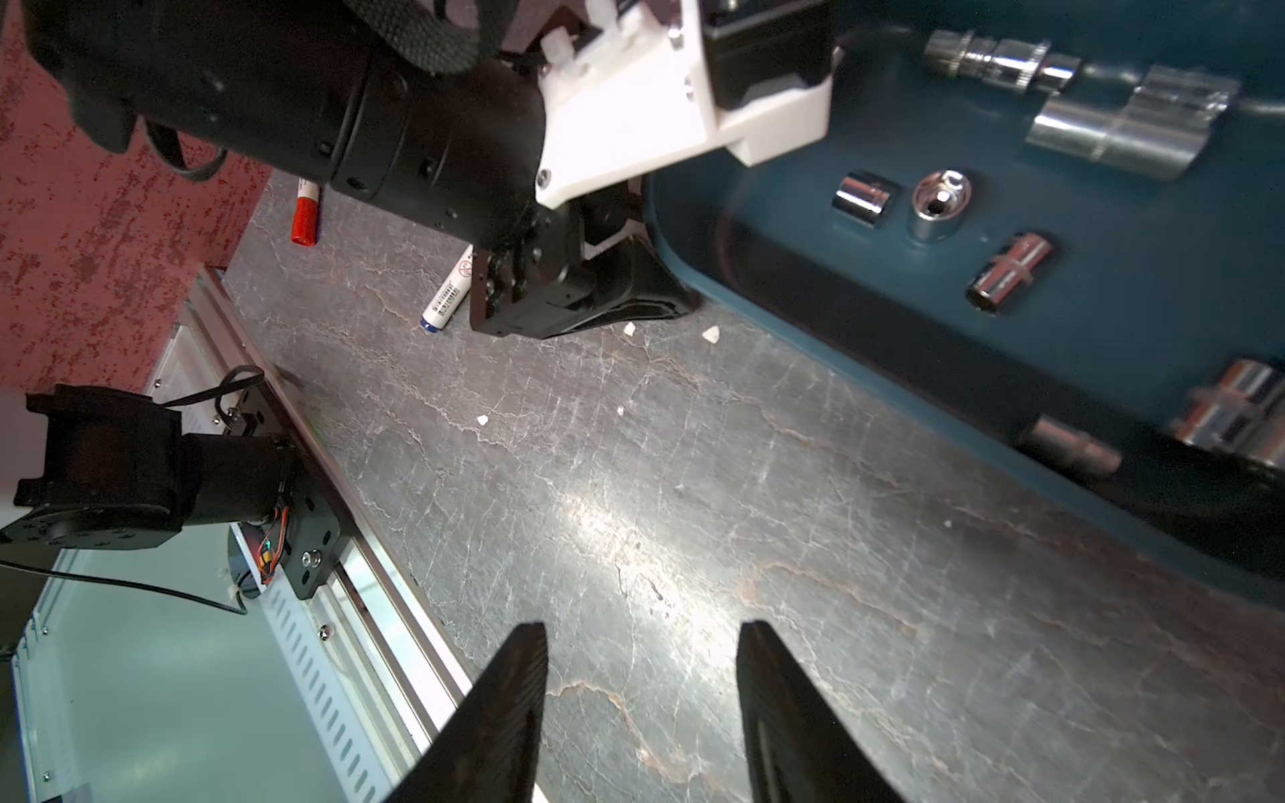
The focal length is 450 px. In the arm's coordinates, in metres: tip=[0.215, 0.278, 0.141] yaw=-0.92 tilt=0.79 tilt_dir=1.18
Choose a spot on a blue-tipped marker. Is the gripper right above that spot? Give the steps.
Blue-tipped marker: at (450, 292)
Going straight down, the gripper lands at: (764, 567)
Offset right in the picture: about -0.200 m
Offset up in the picture: about 0.156 m
Picture right, in the arm's axes = (cos(yaw), sin(yaw)) = (cos(-0.92), sin(-0.92)) = (0.606, -0.796)
Picture up, in the arm's axes = (-sin(yaw), cos(yaw)) = (0.796, 0.606)
Move = offset right * picture right + offset up * picture up = -0.200 * (0.606, -0.796) + 0.156 * (0.796, 0.606) = (0.003, 0.254) m
New position = tip + move = (0.215, 0.278) + (0.003, 0.254) = (0.218, 0.532) m
Length of the move = sqrt(0.003^2 + 0.254^2) = 0.254 m
Lined up (within 0.02 m)? 0.254 >= 0.02, so no
